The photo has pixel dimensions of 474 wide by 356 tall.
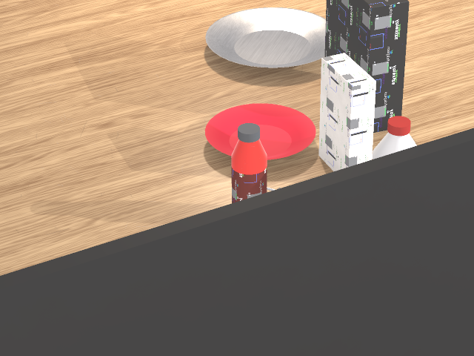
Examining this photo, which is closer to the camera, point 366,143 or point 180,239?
point 180,239

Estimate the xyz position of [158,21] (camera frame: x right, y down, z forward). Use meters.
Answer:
(-0.142, -0.284, 2.298)

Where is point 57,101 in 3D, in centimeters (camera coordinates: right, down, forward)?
(-29.2, -12.3, 205.4)

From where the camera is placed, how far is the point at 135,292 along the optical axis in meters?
1.248

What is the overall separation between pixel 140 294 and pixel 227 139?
71.4 cm

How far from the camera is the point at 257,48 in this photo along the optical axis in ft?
7.204

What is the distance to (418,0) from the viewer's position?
7.749ft

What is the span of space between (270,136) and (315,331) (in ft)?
1.945

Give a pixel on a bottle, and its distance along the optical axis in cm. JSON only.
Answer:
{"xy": [248, 164], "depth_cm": 169.8}

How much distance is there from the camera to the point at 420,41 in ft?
7.279

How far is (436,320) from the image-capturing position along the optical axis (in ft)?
4.920

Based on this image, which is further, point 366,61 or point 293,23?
point 293,23

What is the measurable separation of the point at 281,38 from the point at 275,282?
96.1 cm

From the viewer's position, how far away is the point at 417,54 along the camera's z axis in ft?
7.148

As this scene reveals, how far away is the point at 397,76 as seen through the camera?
191.9 cm

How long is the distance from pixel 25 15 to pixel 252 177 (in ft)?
2.628

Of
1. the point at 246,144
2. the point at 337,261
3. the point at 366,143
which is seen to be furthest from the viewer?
the point at 366,143

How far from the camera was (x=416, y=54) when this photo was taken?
2179 mm
